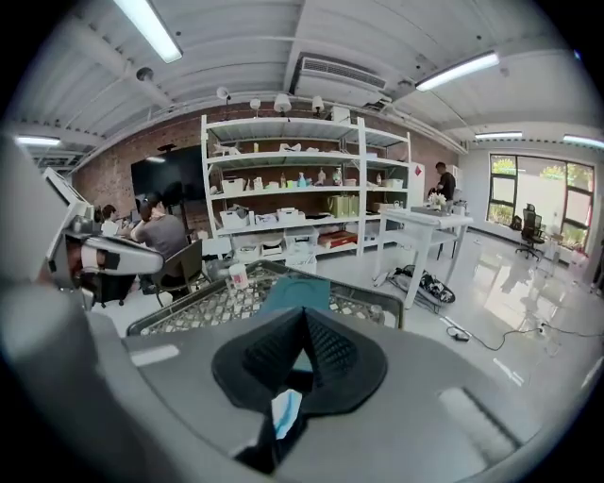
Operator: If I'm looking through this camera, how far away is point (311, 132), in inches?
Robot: 67.7 inches
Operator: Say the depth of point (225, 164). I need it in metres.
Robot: 1.513 metres
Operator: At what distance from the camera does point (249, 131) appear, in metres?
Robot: 1.485 metres
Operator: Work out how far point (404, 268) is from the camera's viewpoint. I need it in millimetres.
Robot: 1439 millimetres
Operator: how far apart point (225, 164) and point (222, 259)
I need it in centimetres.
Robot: 119.1 centimetres
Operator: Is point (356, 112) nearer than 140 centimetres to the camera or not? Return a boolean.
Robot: false
